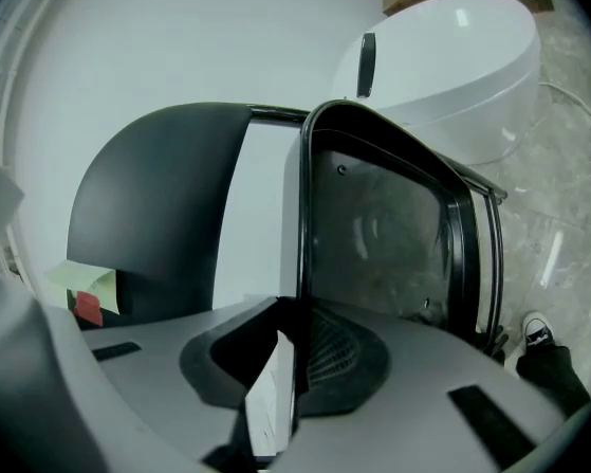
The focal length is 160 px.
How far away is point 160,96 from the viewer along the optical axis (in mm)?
383

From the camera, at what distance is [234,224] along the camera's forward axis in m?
0.694

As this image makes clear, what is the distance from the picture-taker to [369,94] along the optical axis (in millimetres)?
337

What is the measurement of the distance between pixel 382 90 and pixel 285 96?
0.430 metres

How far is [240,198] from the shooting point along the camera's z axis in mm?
660

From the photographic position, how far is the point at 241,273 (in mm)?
776

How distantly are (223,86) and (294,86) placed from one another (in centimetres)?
31.1

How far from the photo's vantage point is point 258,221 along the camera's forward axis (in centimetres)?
72.4

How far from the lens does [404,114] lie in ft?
1.001

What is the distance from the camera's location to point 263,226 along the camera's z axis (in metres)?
0.741

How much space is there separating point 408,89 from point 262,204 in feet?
2.142

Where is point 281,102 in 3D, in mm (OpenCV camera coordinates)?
(-52, -577, 551)

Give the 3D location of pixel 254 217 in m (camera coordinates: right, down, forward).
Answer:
(-0.188, -0.086, 0.710)

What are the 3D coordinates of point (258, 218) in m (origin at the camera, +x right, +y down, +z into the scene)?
(-0.170, -0.082, 0.719)

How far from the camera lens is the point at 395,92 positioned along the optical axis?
0.272m

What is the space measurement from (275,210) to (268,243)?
0.171 m

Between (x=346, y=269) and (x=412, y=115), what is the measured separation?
44.9 cm
